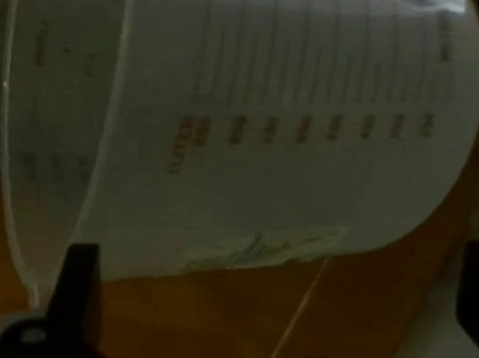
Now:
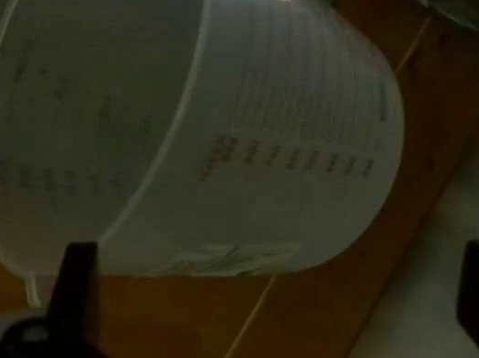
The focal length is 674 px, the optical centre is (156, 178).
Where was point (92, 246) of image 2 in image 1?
on the gripper
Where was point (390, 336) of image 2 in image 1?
[436, 341]
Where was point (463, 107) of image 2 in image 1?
out of view
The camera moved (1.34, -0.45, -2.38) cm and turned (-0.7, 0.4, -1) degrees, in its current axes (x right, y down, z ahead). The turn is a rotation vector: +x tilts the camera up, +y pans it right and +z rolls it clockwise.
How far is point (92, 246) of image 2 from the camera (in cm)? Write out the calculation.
Match in image 1: it moves with the camera, so can't triangulate
Estimated depth: about 15.1 cm
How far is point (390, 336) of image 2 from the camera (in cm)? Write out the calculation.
Match in image 1: (436, 341)
Lens distortion: small
Corrected for the turn = (436, 341) rotated by (0.7, -0.4, 1) degrees = (427, 337)
Parallax in x = 427 - 390 = 37 px
Pixels from centre = 427 - 156 = 271 px
Depth = (focal length * move right - pixels from centre * move ahead) / parallax = (674 * 1.34 - 271 * (-2.38)) / 37 = (903.16 - (-644.98)) / 37 = 1548.14 / 37 = 41.8 cm
